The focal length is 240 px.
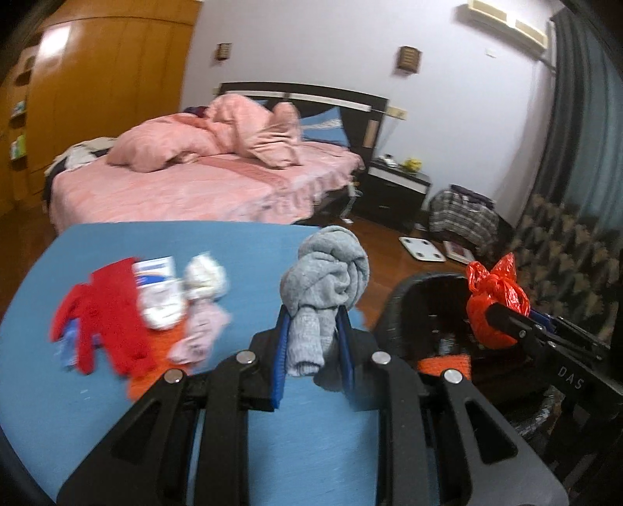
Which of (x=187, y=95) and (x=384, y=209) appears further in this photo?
(x=187, y=95)

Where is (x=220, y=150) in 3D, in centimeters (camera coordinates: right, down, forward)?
(-49.2, -55.7, 110.6)

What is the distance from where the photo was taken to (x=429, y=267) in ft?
4.83

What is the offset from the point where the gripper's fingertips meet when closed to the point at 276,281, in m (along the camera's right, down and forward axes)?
(-0.052, 0.002, 0.207)

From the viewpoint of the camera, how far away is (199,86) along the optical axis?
2.34 meters

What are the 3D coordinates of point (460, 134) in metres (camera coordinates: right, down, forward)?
(1.259, -1.042, 1.582)

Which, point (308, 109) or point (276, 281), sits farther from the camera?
point (308, 109)

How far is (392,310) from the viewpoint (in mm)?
303

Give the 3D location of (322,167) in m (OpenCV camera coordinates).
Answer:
(0.049, -0.502, 1.305)

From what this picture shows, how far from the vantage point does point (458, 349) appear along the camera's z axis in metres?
0.40

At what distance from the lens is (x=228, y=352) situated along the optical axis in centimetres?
22.6

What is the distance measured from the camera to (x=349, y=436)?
17.3 centimetres

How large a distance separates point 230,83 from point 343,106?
1453 mm

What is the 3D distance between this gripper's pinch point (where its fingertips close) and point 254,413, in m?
0.13

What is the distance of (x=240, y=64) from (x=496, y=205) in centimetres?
308.6

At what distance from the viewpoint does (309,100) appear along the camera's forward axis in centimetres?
192.5

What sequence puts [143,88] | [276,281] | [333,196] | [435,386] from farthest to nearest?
[143,88] > [333,196] > [276,281] > [435,386]

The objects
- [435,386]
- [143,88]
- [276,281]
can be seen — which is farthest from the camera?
[143,88]

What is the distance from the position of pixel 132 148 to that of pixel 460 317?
1249 millimetres

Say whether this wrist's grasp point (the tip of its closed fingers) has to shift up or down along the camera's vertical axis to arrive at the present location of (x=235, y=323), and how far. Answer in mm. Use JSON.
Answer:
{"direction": "down", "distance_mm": 43}

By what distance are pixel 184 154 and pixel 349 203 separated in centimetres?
120.6

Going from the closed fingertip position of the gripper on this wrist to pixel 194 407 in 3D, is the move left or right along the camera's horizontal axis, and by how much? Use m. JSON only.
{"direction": "left", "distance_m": 0.038}

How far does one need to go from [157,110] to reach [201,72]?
786 millimetres

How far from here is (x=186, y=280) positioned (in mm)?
255

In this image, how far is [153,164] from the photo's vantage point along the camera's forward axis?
2.475 feet

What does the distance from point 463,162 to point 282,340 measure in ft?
7.29

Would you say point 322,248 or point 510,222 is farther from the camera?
point 510,222
